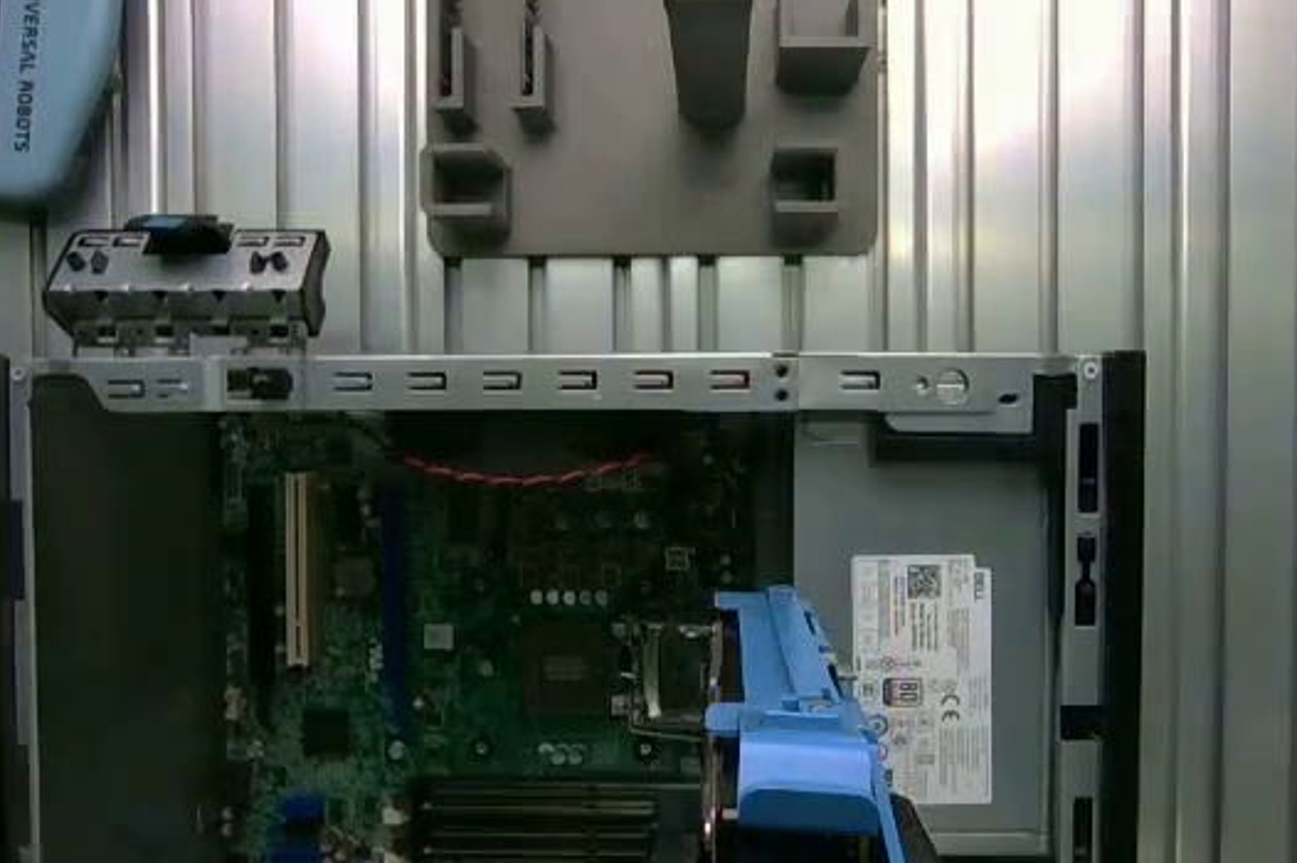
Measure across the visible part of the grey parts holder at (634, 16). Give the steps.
Real size ≈ 19.1 cm
Opposite edges: (430, 57), (871, 57)
Apparent size = 871 − 430 = 441 px
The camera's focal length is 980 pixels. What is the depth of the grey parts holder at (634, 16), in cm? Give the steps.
Distance from the camera = focal length × real size ÷ apparent size = 980 × 19.1 ÷ 441 = 42.4 cm
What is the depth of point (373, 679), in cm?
44.1
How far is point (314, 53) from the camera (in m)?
0.46
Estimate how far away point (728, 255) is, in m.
0.45
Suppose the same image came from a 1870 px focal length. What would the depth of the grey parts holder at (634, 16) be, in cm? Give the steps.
Distance from the camera = focal length × real size ÷ apparent size = 1870 × 19.1 ÷ 441 = 81.0 cm
